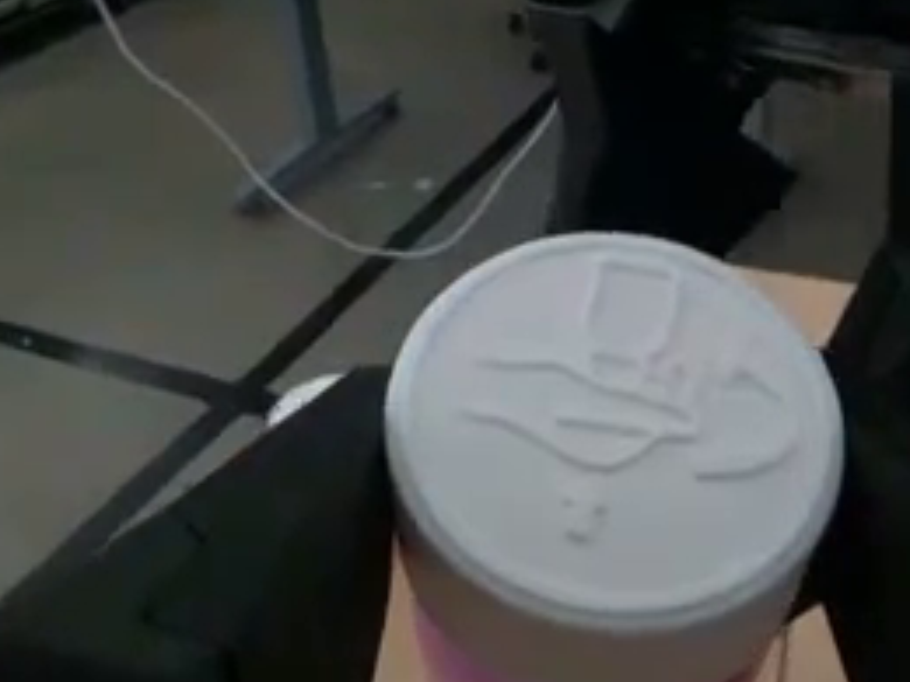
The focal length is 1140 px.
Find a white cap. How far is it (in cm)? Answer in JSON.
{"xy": [614, 414], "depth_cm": 9.0}
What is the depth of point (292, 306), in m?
2.453
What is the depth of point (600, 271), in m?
0.097
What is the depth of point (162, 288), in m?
2.550
